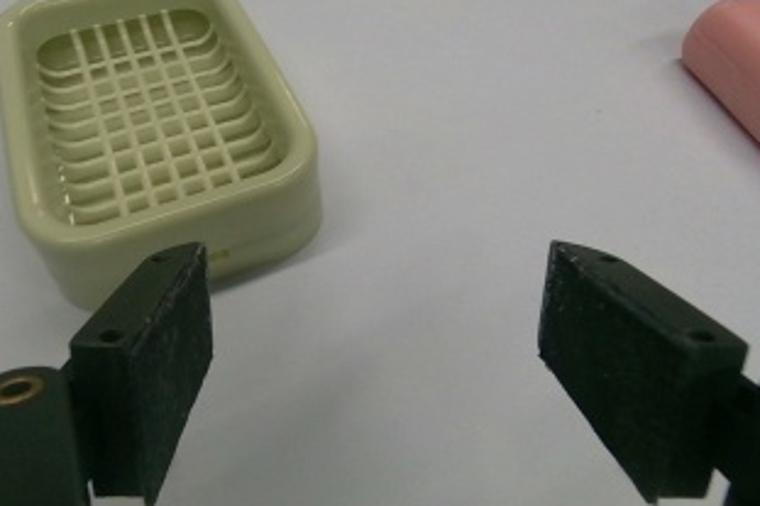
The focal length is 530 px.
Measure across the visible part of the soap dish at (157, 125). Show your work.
Actual span ≈ 8.5 cm
Edges: (7, 166), (295, 95)
Apparent span = √((295 − 7)² + (166 − 95)²) = 297 px
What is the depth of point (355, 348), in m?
0.153
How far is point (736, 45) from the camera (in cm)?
20.1
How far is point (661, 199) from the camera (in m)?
0.187
